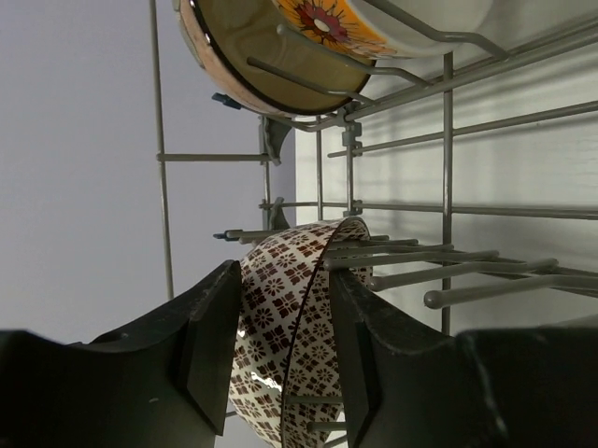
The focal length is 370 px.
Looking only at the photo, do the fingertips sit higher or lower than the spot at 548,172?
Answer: Lower.
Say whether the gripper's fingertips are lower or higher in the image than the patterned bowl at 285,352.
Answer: Higher.
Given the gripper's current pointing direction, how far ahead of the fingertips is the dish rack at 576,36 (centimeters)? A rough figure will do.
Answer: Approximately 6 cm.
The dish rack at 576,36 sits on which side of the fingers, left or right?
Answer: Right.
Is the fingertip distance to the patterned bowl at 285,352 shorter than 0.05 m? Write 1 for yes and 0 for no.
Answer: 1
